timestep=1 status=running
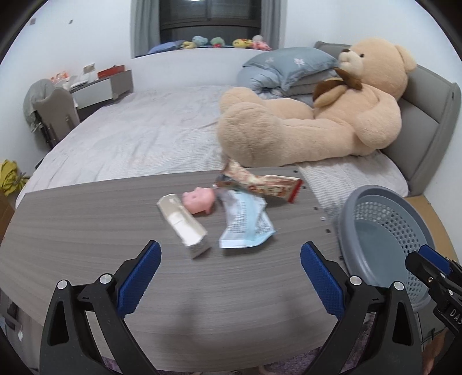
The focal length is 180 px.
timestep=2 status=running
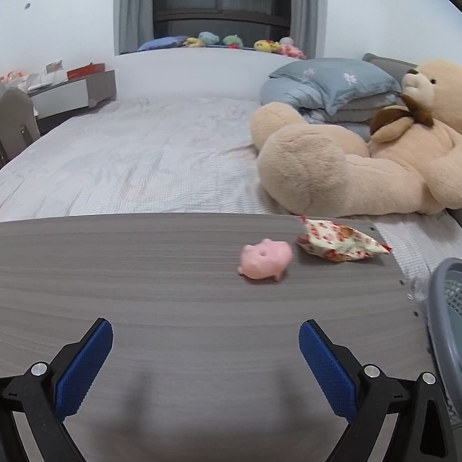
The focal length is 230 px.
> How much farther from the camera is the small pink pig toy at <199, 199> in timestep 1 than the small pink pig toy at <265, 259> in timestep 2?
3.7 cm
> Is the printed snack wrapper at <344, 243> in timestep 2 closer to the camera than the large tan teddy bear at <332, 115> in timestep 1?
Yes
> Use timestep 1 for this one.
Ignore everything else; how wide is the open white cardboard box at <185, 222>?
Around 2.8 cm
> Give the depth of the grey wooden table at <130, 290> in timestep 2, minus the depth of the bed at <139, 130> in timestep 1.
-48.5 cm
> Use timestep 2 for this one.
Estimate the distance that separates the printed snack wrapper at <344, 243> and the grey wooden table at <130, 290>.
Around 22.5 cm
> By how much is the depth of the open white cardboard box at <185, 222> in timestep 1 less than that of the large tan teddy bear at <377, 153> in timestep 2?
37.4 cm
